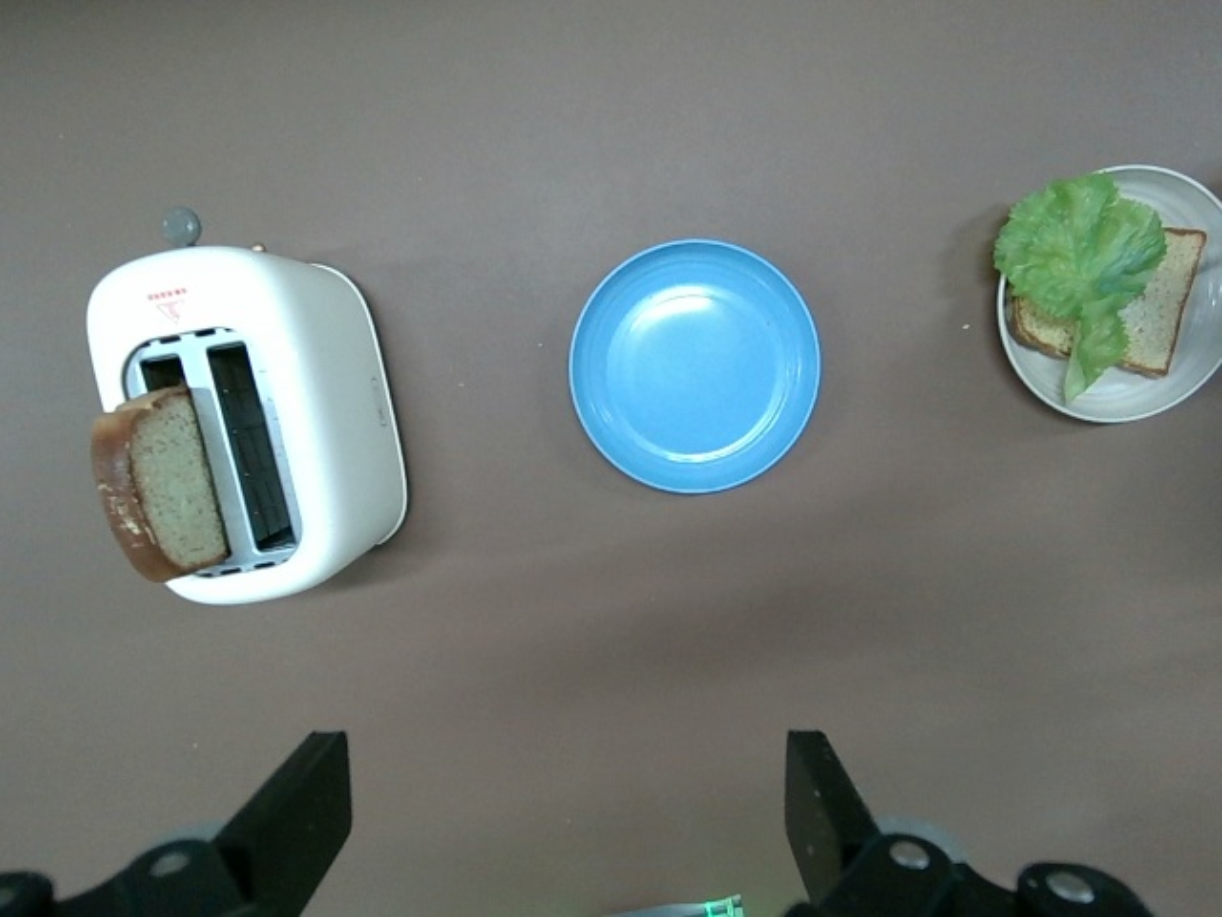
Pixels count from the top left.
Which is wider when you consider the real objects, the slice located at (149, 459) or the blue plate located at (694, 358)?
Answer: the blue plate
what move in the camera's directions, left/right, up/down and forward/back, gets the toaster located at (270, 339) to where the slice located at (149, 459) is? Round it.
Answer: left by 0.05 meters, down by 0.07 meters, back by 0.04 meters
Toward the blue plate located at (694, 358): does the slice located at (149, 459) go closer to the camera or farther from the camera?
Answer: farther
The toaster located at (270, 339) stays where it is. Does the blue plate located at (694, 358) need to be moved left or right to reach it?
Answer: left
